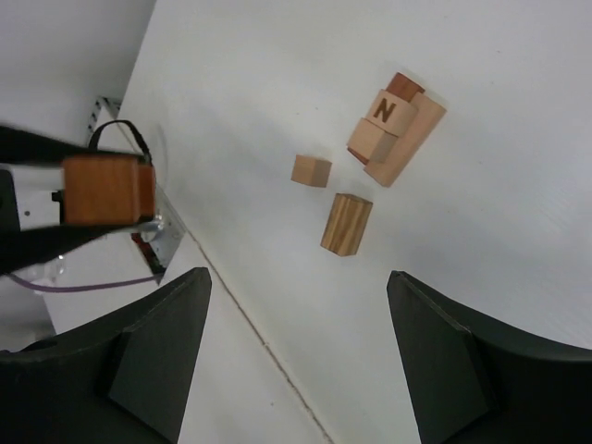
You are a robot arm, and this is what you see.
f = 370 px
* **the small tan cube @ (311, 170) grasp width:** 40 mm
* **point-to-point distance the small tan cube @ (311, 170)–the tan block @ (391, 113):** 109 mm
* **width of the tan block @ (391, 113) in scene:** 39 mm
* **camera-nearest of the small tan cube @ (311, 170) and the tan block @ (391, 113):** The tan block
